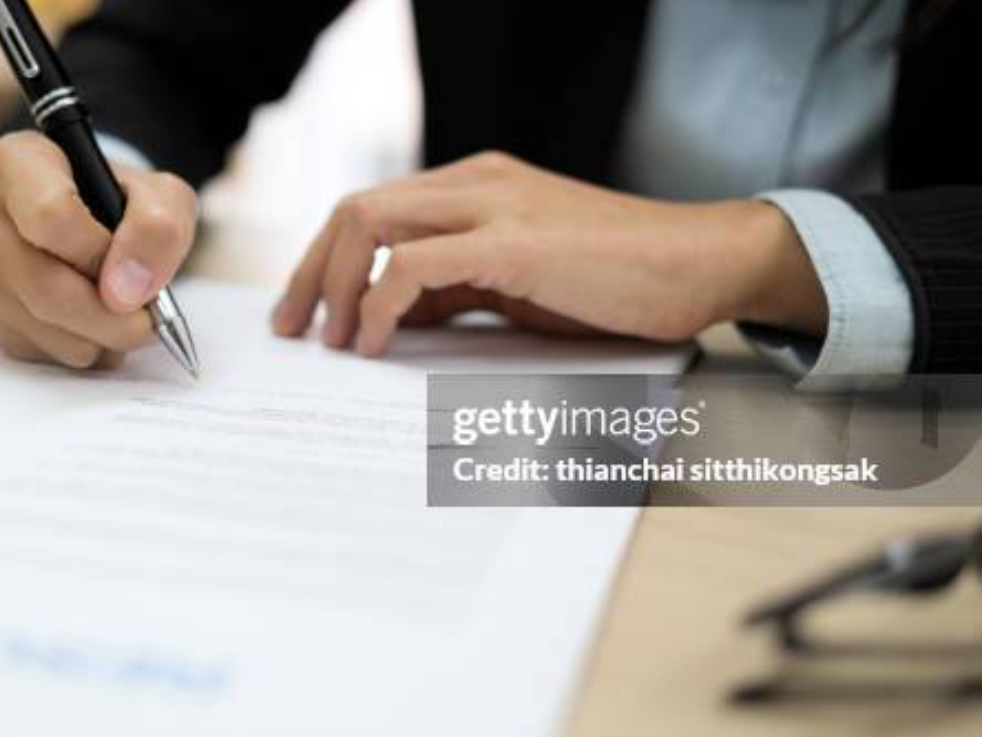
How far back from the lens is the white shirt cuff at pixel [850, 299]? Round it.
55 cm
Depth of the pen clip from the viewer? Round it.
57 cm
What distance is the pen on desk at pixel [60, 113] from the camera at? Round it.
56 cm
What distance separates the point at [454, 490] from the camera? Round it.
48 cm
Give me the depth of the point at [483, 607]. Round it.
43 cm
